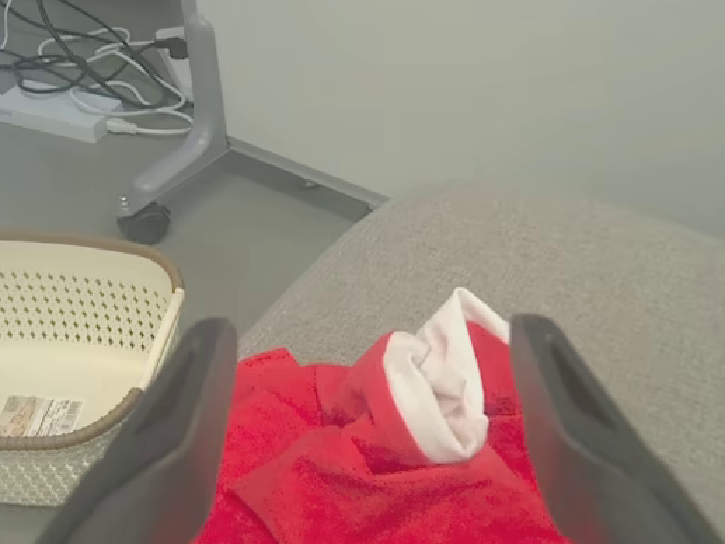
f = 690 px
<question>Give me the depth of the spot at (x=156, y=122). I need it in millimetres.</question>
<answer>around 1197mm</answer>
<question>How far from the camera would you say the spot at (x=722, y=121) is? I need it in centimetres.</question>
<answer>around 61.0cm</answer>
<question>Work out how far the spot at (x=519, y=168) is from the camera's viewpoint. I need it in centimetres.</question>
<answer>around 76.0cm</answer>
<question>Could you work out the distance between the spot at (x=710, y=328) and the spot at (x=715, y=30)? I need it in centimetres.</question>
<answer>around 35.3cm</answer>
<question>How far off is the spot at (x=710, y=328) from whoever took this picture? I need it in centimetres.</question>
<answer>around 33.4cm</answer>
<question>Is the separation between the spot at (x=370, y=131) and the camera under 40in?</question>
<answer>yes</answer>
